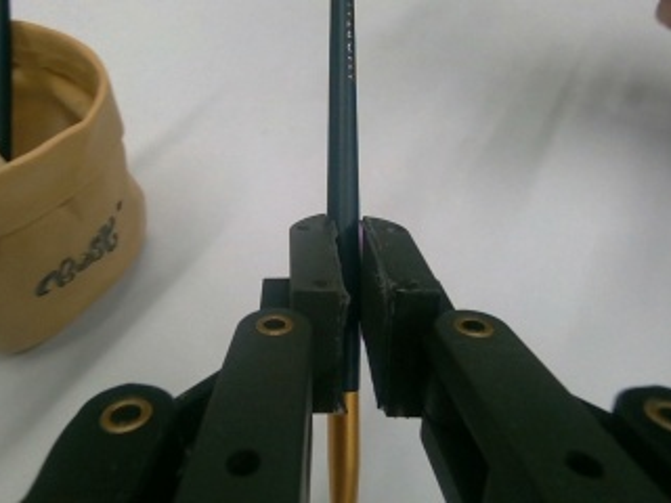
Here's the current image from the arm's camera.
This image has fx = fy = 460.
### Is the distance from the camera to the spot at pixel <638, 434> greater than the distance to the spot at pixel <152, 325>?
no

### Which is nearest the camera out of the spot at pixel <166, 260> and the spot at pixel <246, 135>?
spot at pixel <166, 260>

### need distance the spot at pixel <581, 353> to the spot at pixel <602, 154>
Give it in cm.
13.7

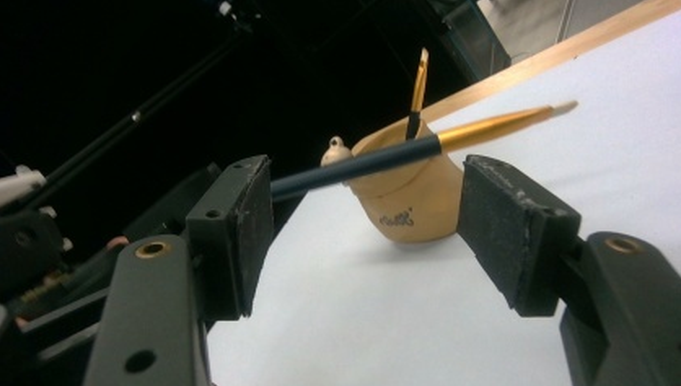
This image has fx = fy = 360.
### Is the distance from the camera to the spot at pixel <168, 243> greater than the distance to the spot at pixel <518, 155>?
no

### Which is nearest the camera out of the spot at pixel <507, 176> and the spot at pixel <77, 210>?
spot at pixel <507, 176>

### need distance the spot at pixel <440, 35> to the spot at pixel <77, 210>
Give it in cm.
135.4

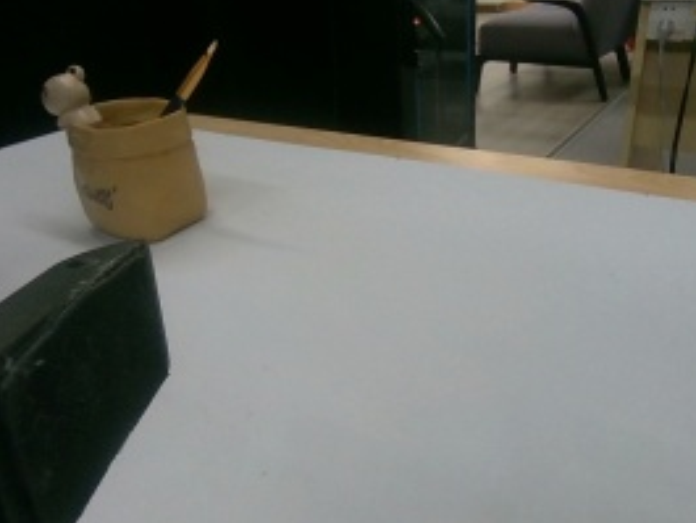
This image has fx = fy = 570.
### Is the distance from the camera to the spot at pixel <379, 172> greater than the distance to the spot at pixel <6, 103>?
no

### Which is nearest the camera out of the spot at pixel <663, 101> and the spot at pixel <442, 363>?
spot at pixel <442, 363>

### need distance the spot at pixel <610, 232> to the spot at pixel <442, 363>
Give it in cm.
16.1

